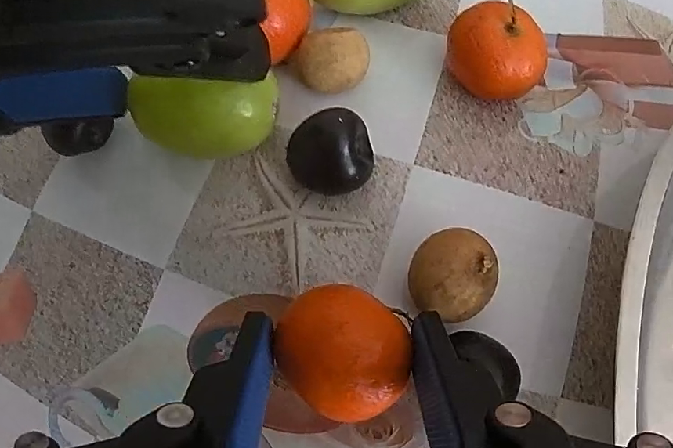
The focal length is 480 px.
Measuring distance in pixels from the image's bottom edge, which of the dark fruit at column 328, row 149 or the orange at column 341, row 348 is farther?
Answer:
the dark fruit
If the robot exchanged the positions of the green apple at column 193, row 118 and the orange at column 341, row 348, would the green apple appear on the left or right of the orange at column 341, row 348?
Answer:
right
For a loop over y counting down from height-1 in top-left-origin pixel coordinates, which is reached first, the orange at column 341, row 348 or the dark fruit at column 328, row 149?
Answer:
the orange
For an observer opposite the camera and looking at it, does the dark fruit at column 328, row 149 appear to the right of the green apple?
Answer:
no
